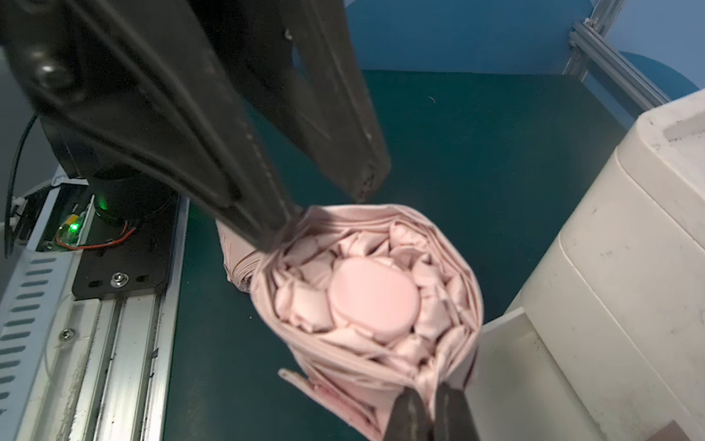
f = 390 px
- The surface at column 251, row 416 is how far from the camera (centimetres)?
- 34cm
- The surface at column 150, row 321 is how far from the camera (centimetres)?
- 39cm
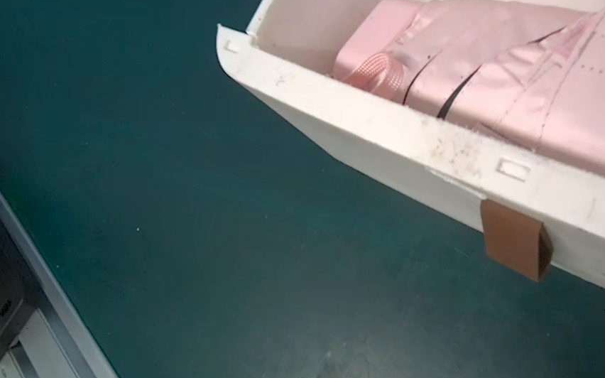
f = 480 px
- The surface at column 157, row 74 is how far from the camera (centimetres)?
- 36cm
- The surface at column 121, row 102 is how far from the camera (centimetres)?
- 37cm
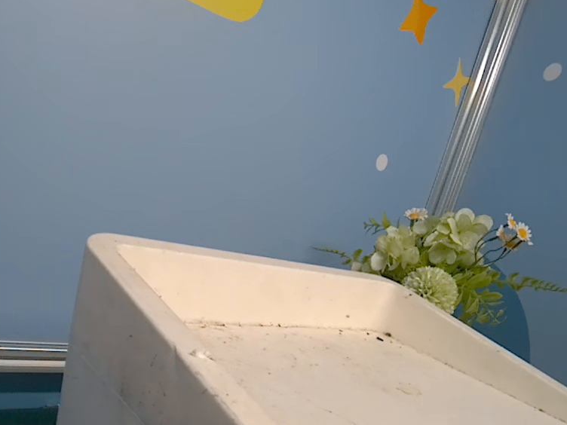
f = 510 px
- The surface at column 105, row 50 is how far from the camera (centimetres)?
- 56cm
- The surface at column 4, row 377 is how far from the camera (centimetres)?
- 53cm
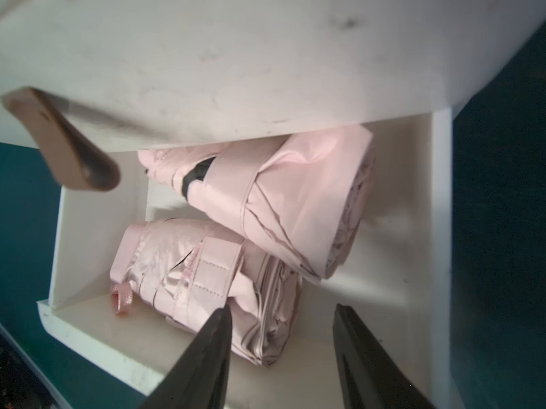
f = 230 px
- The surface at column 185, row 154 is how far from the camera (centimetres)?
- 14cm
- The surface at column 19, row 54 is how far from the camera (centimetres)?
- 6cm
